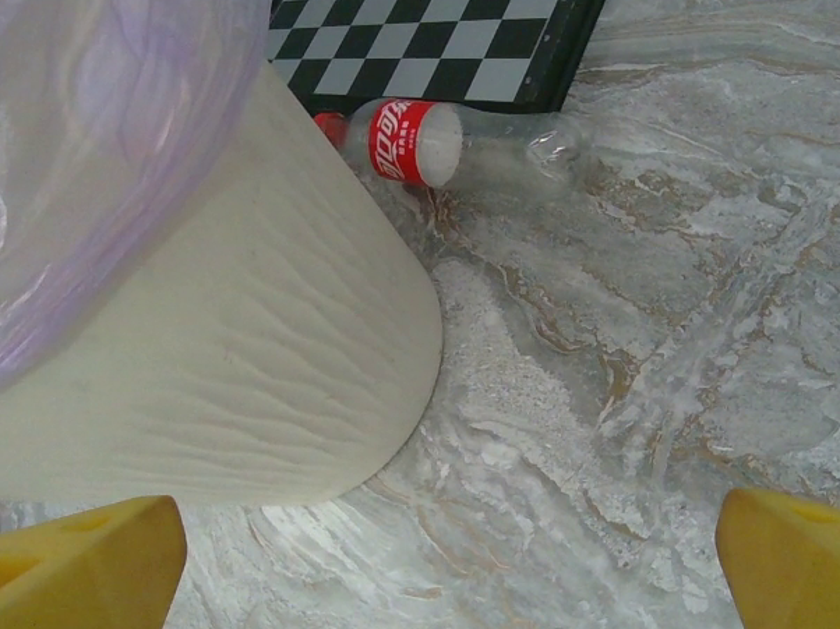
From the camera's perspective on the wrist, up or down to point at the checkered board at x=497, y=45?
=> up
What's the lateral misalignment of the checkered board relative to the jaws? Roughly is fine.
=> 0.04 m to the right
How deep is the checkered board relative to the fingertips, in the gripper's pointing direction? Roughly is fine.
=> 0.40 m
